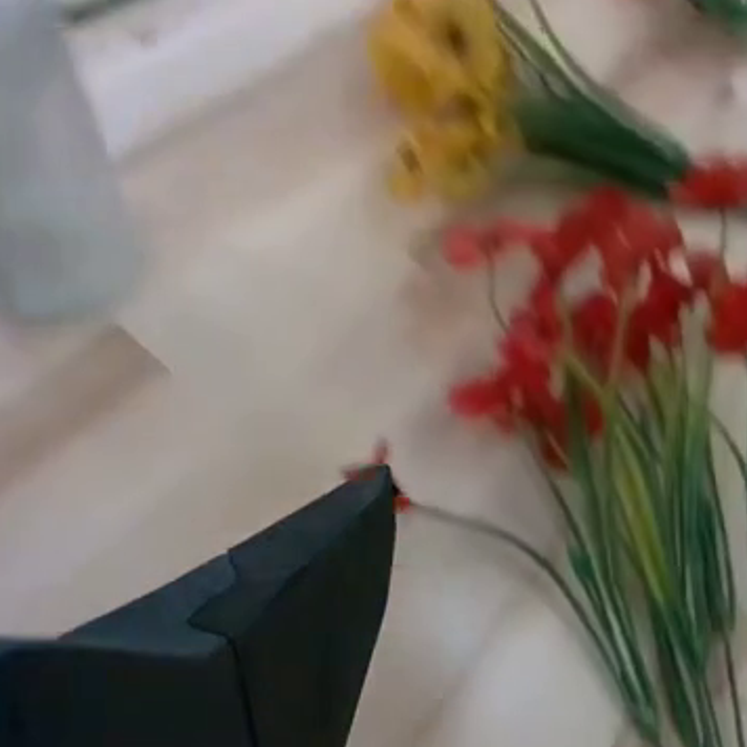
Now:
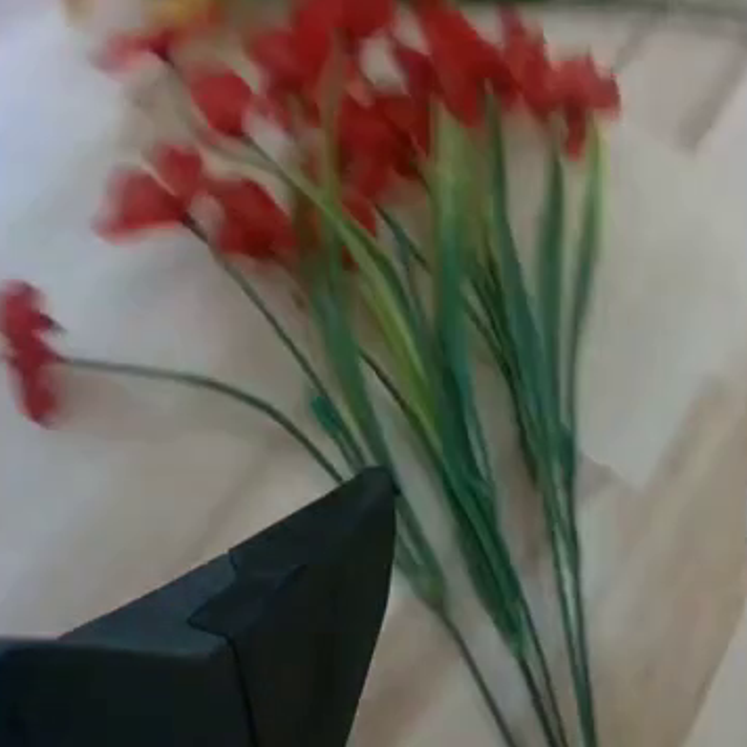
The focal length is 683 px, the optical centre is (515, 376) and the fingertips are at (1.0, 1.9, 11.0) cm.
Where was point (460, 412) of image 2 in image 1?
[683, 575]
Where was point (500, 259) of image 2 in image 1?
[713, 444]
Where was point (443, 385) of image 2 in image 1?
[670, 548]
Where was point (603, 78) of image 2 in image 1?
out of view
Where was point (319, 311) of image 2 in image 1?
[587, 478]
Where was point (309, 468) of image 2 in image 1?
[562, 609]
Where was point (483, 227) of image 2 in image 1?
[704, 416]
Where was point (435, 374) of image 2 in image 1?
[665, 538]
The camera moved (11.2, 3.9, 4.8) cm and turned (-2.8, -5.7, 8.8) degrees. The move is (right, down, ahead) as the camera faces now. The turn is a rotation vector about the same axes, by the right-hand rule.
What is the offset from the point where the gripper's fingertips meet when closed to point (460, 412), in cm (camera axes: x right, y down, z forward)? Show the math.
Match in image 1: (683, 575)
Lens distortion: small
Corrected for the turn = (683, 575) rotated by (2.8, 5.7, -8.8) degrees = (781, 511)
Parallax in x = 781 − 460 = 321 px
Pixels from centre = 781 − 515 = 266 px
Depth = (focal length × move right − pixels from centre × move ahead) / parallax = (683 × 11.2 − 266 × 4.8) / 321 = (7649.6 − 1276.8) / 321 = 6372.8 / 321 = 19.9 cm
Right of the camera = (x − centre x) × depth / focal length = (460 − 515) × 19.9 / 683 = -1.6 cm
Down from the camera = (y − centre y) × depth / focal length = (412 − 376) × 19.9 / 683 = 1.0 cm
Offset = (right, down, depth) − fingertips = (-1.6, 1.0, 19.9) − (1.0, 1.9, 11.0) = (-2.6, -0.9, 8.9) cm
Between the fingers? no
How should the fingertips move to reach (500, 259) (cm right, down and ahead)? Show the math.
Match in image 1: (713, 444)
Lens distortion: small
Corrected for the turn = (713, 444) rotated by (2.8, 5.7, -8.8) degrees = (794, 375)
Parallax in x = 794 − 500 = 294 px
Pixels from centre = 794 − 515 = 279 px
Depth = (focal length × move right − pixels from centre × move ahead) / parallax = (683 × 11.2 − 279 × 4.8) / 294 = (7649.6 − 1339.2) / 294 = 6310.4 / 294 = 21.5 cm
Right of the camera = (x − centre x) × depth / focal length = (500 − 515) × 21.5 / 683 = -0.5 cm
Down from the camera = (y − centre y) × depth / focal length = (259 − 376) × 21.5 / 683 = -3.7 cm
Offset = (right, down, depth) − fingertips = (-0.5, -3.7, 21.5) − (1.0, 1.9, 11.0) = (-1.5, -5.6, 10.5) cm
Between the fingers? no
